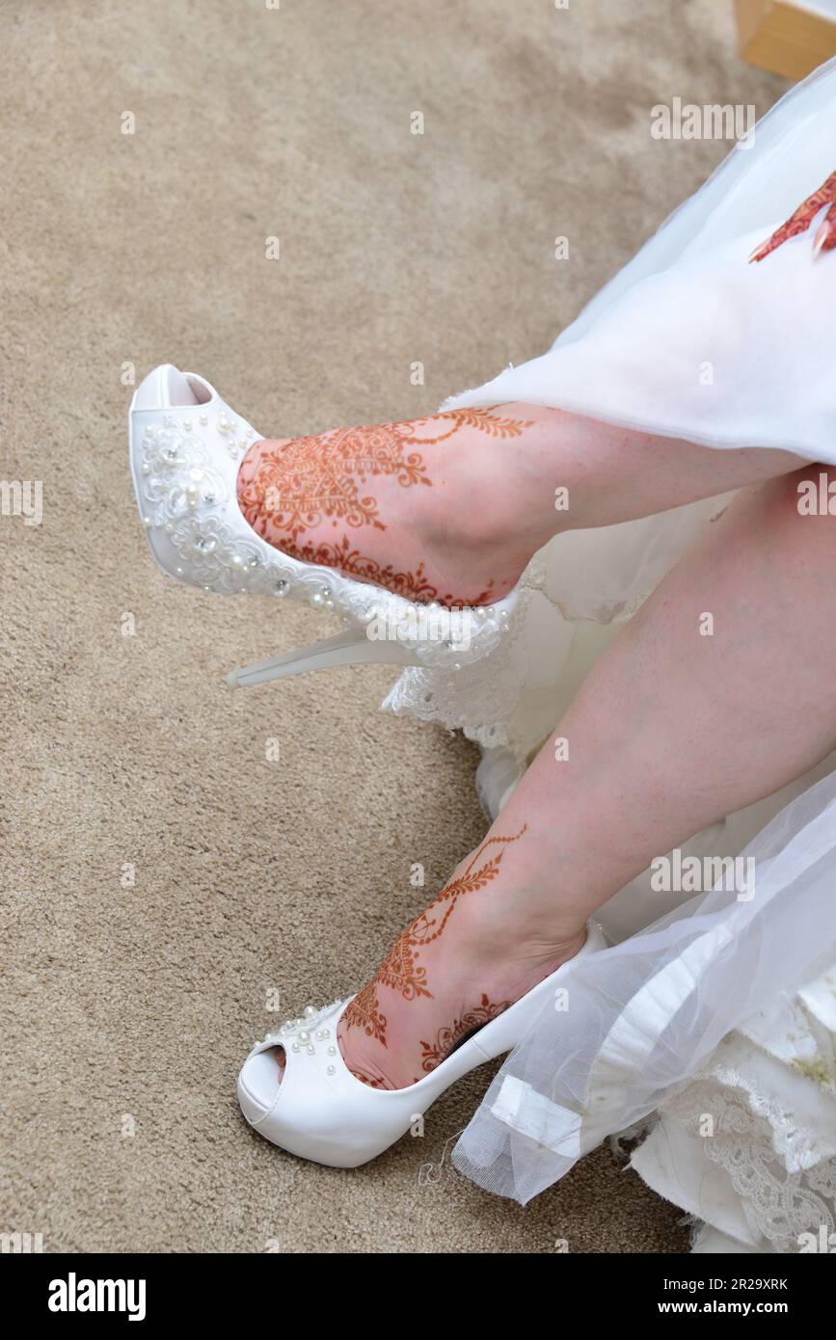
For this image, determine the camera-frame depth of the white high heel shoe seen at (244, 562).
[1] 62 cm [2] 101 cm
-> [2] 101 cm
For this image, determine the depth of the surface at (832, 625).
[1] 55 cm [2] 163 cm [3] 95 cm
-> [3] 95 cm
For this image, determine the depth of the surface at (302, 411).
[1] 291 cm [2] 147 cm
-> [2] 147 cm
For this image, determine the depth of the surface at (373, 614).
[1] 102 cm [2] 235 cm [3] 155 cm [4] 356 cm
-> [1] 102 cm
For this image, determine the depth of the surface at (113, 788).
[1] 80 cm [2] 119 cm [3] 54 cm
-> [2] 119 cm
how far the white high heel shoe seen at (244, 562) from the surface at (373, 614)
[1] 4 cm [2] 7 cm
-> [2] 7 cm
